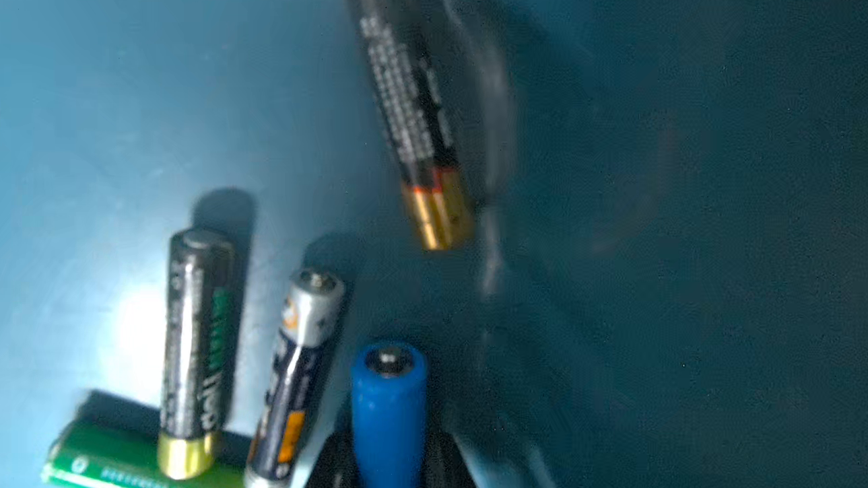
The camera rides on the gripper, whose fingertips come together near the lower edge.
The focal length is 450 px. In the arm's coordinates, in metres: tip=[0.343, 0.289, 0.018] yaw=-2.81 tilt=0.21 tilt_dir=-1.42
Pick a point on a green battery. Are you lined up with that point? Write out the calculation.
Green battery: pixel (158, 478)
Going straight down, the gripper lands at: (370, 462)
Error right in the image ~ -0.040 m
Error up in the image ~ 0.005 m (measured parallel to the ground, though from here the point appears below the landing spot)
Image right, in the arm's axes = (cos(yaw), sin(yaw)) = (cos(-2.81), sin(-2.81)) = (-0.946, -0.326)
Image up, in the arm's axes = (-sin(yaw), cos(yaw)) = (0.326, -0.946)
Move = error right * image right + error up * image up = -0.040 * (-0.946, -0.326) + 0.005 * (0.326, -0.946) = (0.039, 0.008) m
Goal = tip + move = (0.343, 0.289) + (0.039, 0.008) = (0.382, 0.297) m
Length of the move = sqrt(0.039**2 + 0.008**2) = 0.040 m
Lined up (within 0.02 m)? 0.040 >= 0.02, so no
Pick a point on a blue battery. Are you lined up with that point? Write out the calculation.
Blue battery: pixel (388, 407)
Going straight down, the gripper lands at: (370, 462)
Error right in the image ~ 0.002 m
Error up in the image ~ 0.024 m
Image right, in the arm's axes = (cos(yaw), sin(yaw)) = (cos(-2.81), sin(-2.81)) = (-0.946, -0.326)
Image up, in the arm's axes = (-sin(yaw), cos(yaw)) = (0.326, -0.946)
Move = error right * image right + error up * image up = 0.002 * (-0.946, -0.326) + 0.024 * (0.326, -0.946) = (0.006, -0.023) m
Goal = tip + move = (0.343, 0.289) + (0.006, -0.023) = (0.349, 0.266) m
Length of the move = sqrt(0.006**2 + (-0.023)**2) = 0.024 m
Lined up (within 0.02 m)? 0.024 >= 0.02, so no
